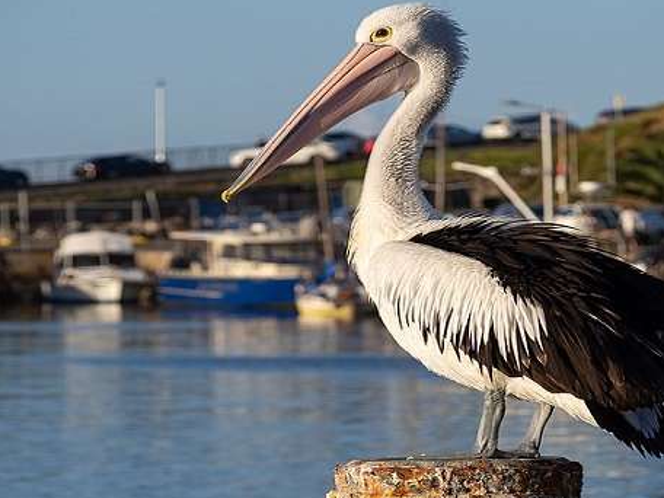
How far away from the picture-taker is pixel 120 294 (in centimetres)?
6402

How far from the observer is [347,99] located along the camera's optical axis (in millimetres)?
6625

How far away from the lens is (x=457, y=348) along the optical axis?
20.5ft

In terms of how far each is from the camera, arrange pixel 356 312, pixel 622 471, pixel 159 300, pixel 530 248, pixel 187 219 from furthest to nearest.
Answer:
pixel 187 219 > pixel 159 300 > pixel 356 312 > pixel 622 471 > pixel 530 248

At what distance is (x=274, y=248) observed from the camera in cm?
6469

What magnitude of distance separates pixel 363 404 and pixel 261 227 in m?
38.5

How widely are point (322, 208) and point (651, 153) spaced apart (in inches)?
584

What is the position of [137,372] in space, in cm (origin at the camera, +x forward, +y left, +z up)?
(3580, 314, -199)

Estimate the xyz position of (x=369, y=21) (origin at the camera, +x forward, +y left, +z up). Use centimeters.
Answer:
(679, -11, 70)

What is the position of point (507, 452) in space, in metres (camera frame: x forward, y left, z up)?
(5.74, -0.46, -0.53)

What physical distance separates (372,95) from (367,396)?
904 inches

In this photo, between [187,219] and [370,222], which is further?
[187,219]

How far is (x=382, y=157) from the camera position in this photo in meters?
6.55

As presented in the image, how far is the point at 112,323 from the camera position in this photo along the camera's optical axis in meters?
53.2

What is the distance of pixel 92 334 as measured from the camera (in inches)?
1911

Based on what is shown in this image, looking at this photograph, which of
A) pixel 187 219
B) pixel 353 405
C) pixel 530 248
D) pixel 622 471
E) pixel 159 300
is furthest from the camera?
pixel 187 219

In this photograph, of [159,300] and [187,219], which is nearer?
[159,300]

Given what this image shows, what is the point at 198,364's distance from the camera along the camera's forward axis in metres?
37.4

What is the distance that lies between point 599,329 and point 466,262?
0.56 meters

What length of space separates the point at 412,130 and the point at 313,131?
1.15 ft

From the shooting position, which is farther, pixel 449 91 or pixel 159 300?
pixel 159 300

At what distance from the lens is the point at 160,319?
55591 mm

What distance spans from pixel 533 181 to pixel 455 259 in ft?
220
